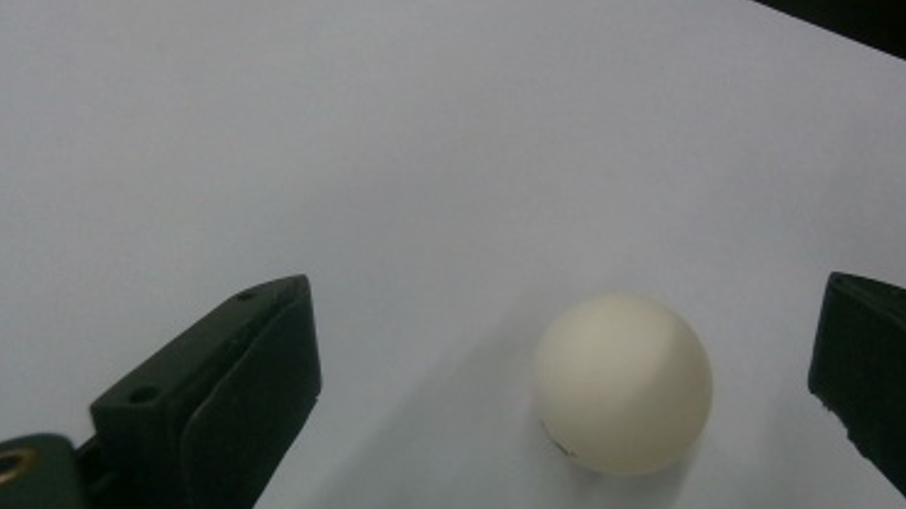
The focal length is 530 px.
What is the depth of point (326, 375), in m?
0.135
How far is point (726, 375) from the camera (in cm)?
15.0
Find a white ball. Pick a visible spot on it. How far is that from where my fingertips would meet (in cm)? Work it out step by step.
Where the fingertips would meet: at (554, 297), depth ≈ 11.4 cm
White ball: at (623, 370), depth ≈ 10.5 cm
Ahead = object depth − fingertip depth = 10.5 − 11.4 = -0.9 cm
Right of the fingertips ≈ 1.3 cm
Down from the fingertips ≈ 1.4 cm
Total distance = √(ahead² + right² + down²) = √((-0.9)² + 1.3² + 1.4²) = 2.1 cm
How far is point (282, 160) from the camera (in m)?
0.182
